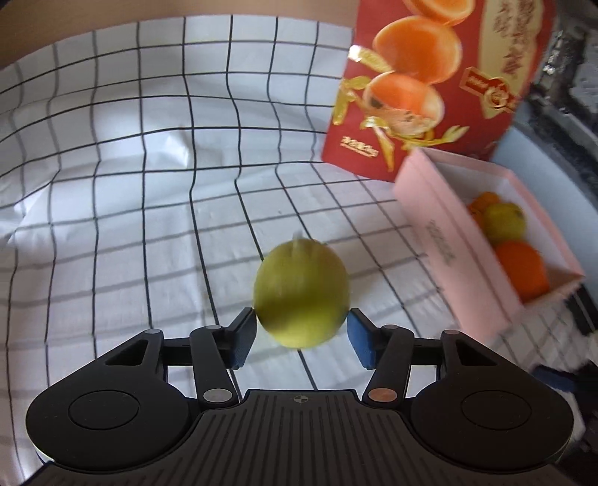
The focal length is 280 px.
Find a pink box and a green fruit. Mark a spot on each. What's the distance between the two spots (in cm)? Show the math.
Pink box: at (441, 239), depth ≈ 23.9 cm
Green fruit: at (301, 294), depth ≈ 12.8 cm
Difference in the image plane ≈ 13.5 cm
Depth difference = 23.9 - 12.8 = 11.1 cm
Distance = √(difference in the image plane² + depth difference²) = √(13.5² + 11.1²) = 17.5 cm
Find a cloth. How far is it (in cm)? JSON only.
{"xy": [111, 186], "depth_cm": 19.9}
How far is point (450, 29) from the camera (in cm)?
17.9
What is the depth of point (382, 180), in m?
0.323
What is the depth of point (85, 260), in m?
0.188
